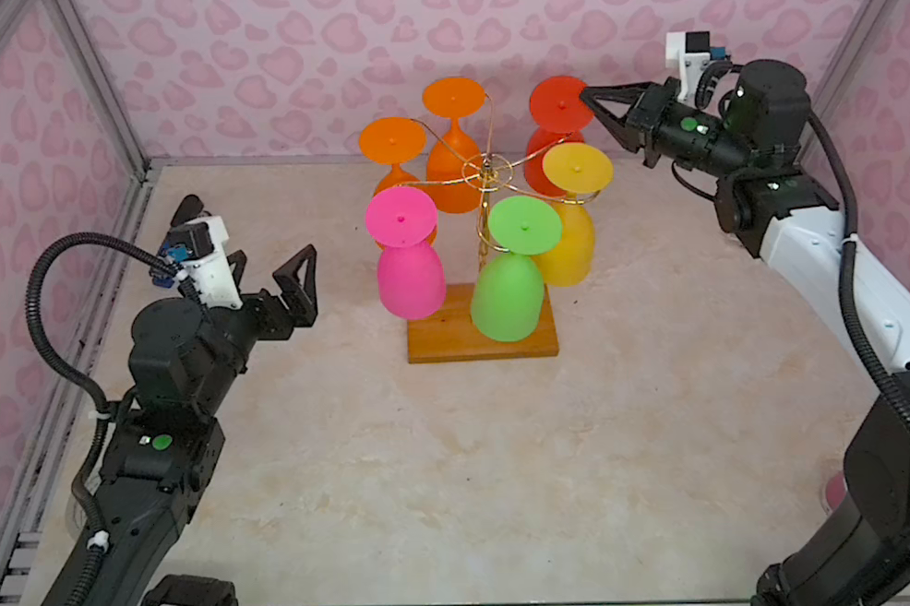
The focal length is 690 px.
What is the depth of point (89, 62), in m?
1.07
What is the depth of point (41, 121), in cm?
99.1
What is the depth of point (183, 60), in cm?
110.6
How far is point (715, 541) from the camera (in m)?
0.83
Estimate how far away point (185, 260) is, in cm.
63.4
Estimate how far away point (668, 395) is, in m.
0.95
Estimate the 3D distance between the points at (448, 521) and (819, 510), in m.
0.46
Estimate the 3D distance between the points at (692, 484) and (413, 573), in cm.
36.6
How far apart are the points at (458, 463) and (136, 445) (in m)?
0.44
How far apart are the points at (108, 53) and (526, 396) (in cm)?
83.0
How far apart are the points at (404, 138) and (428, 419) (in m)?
0.39
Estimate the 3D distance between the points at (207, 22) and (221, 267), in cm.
54.3
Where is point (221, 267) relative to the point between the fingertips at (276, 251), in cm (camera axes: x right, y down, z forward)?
-2.9, 1.1, -10.6
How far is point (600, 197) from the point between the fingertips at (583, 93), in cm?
13.0
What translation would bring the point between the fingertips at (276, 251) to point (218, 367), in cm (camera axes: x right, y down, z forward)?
-2.4, 10.1, -13.0
